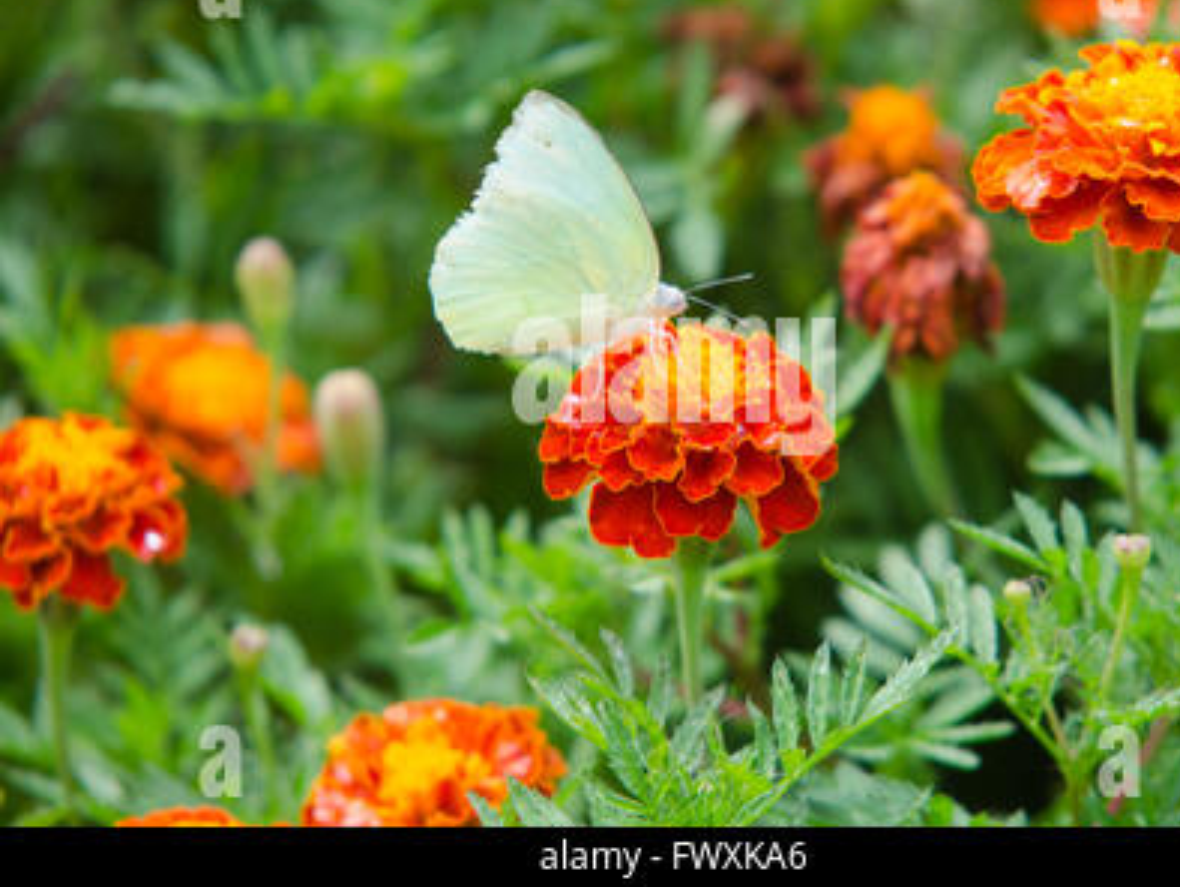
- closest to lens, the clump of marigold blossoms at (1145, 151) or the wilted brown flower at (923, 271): the clump of marigold blossoms
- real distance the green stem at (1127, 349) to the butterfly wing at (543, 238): 3.8 in
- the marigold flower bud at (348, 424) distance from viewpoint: 20.2 in
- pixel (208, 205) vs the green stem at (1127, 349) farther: pixel (208, 205)
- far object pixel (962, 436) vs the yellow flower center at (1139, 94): pixel (962, 436)
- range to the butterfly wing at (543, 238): 17.8 in
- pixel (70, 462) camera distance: 17.6 in
